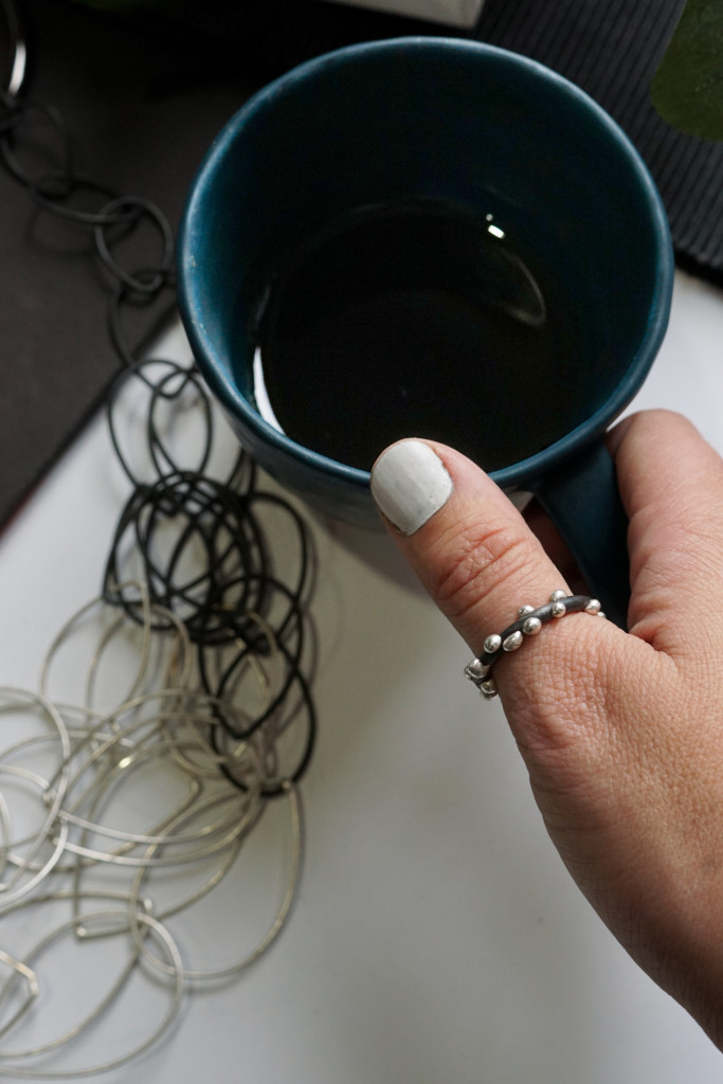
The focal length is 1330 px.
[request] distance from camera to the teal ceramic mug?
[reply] 268 mm
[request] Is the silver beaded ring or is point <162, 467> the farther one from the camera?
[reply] point <162, 467>
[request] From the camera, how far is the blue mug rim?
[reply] 204 mm
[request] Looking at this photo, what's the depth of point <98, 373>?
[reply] 277 mm
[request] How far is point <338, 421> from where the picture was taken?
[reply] 252 mm
